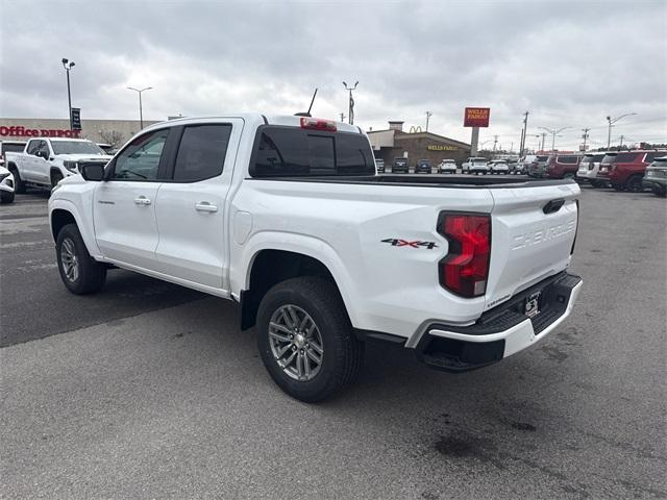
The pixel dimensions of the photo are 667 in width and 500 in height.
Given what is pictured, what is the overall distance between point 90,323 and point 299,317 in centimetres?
258

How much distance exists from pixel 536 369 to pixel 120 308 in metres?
4.13

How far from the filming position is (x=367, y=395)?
3.49m

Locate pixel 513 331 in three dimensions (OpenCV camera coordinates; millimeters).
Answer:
(982, 447, 2682)

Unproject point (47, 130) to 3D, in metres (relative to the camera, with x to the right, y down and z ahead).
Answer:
(-31.60, -13.18, 54.25)

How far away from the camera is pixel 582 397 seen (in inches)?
138

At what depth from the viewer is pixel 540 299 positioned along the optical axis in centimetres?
337

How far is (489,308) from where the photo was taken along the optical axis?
273 cm

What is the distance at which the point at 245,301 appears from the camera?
3619 millimetres

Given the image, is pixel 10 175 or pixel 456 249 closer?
pixel 456 249

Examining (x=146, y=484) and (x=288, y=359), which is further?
(x=288, y=359)

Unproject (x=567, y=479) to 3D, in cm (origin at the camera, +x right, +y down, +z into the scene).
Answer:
(124, 121, 260)

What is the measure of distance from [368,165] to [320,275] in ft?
6.58

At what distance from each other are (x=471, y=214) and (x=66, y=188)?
476 cm

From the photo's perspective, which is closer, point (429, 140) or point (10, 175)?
point (10, 175)

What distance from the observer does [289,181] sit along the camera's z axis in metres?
3.33

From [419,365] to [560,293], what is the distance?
124 cm

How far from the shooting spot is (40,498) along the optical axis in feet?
7.84

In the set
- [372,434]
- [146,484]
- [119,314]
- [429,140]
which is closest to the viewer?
[146,484]

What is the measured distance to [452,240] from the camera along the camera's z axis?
8.36 ft

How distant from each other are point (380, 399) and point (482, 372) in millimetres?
971

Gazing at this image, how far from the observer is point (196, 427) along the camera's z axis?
302 cm

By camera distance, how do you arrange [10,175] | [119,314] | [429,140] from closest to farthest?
[119,314]
[10,175]
[429,140]
